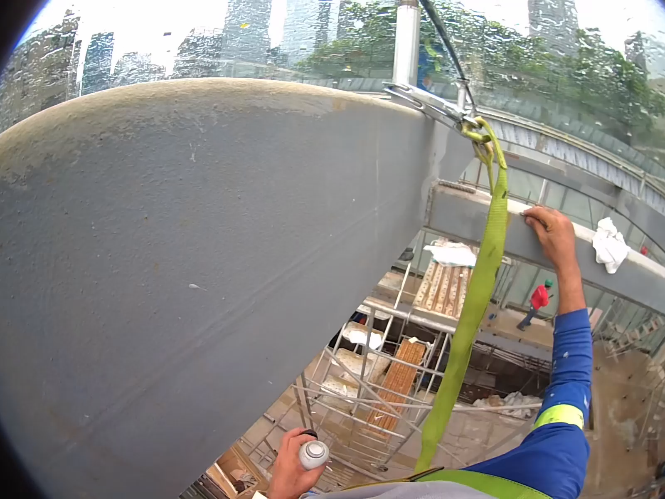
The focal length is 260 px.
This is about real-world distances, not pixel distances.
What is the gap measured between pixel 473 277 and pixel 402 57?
41.8 centimetres

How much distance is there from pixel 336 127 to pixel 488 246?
0.981 feet

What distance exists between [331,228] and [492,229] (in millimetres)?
261

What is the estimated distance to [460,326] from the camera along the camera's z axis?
41.2 centimetres

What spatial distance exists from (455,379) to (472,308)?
0.180m

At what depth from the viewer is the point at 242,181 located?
0.394 ft

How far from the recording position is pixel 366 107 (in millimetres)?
197

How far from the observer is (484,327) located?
5101 millimetres

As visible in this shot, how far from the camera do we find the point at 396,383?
3000 millimetres

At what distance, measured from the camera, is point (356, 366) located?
2.478 metres

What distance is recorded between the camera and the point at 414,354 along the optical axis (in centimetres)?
332.8

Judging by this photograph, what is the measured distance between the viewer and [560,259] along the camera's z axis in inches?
12.32

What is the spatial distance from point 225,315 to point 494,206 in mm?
357

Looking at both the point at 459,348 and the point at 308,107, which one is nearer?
the point at 308,107

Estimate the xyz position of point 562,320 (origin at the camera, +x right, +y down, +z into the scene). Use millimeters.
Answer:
(399, 127, 300)

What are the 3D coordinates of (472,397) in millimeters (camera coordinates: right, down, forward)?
(4590, 5025, 6601)

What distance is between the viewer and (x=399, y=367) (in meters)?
3.270

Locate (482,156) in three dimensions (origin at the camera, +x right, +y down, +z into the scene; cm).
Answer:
(24.4, -15.4, 34.9)

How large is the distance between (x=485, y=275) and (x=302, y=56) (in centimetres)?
131.5
